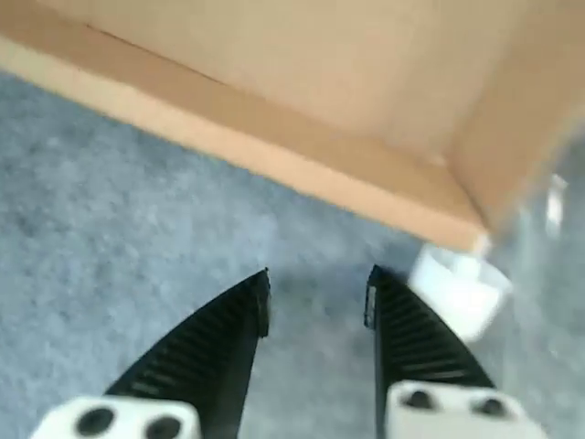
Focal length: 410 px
1. The carpet at <111, 210> nearer to the lens than the box at <275, 120>?
no
2. Estimate the distance that separates the box at <275, 120> and the carpet at <111, 210>. In m, please. Digits only.
0.064
3. Depth check: which is nearer the camera, the surface at <336, 187> or the surface at <451, 94>?
surface at <336, 187>
4. Need depth of the surface at <204, 43> from the camera. In m, please. Digits only.
0.102
5. camera to the surface at <105, 171> distance pls
In m, please. Digits only.
0.119
6. Depth to the surface at <153, 160>, please. In m, please. Digits only.
0.117
7. What is the direct line distance between the surface at <365, 252> and the surface at <451, 94>, in m? Digits only.
0.049
8. How far from the camera would you say the surface at <20, 184> is, in m? Digits only.
0.123
